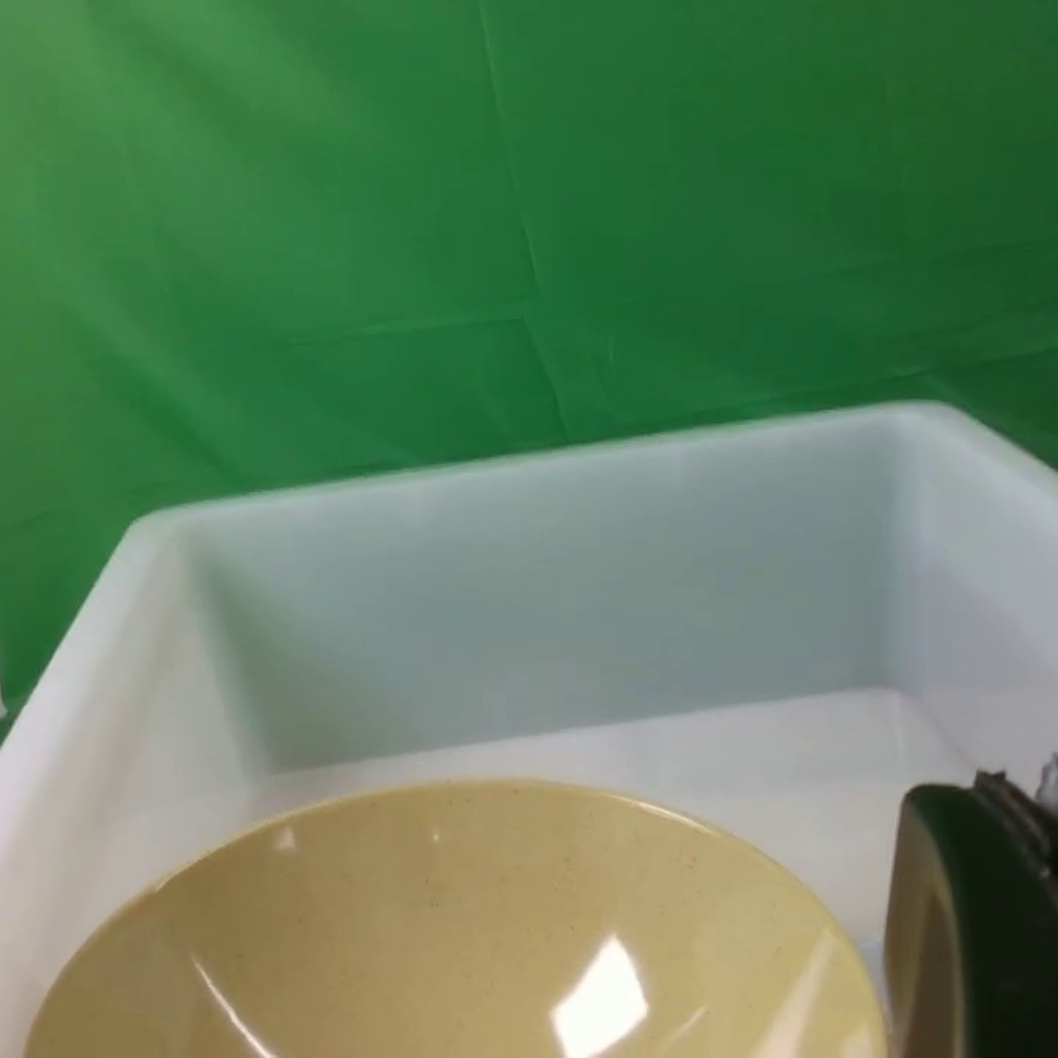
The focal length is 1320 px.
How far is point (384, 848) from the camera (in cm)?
44.5
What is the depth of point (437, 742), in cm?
68.5
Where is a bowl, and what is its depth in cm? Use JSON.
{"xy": [476, 920], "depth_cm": 44.1}
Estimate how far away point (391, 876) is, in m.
0.44
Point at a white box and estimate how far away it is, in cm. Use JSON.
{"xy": [776, 619], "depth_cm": 67.3}
